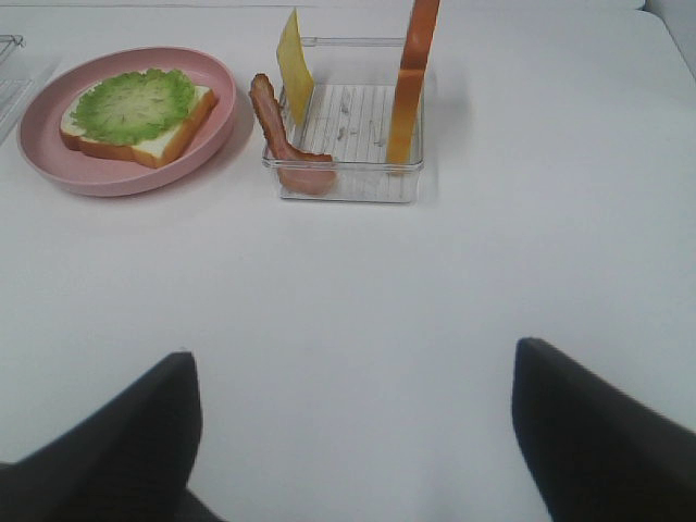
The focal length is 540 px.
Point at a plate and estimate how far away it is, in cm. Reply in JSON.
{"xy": [78, 173], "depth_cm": 50.3}
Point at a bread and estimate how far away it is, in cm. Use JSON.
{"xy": [160, 151], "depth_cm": 49.1}
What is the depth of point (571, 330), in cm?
38.8
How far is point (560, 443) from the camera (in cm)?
9.9
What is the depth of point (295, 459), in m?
0.338
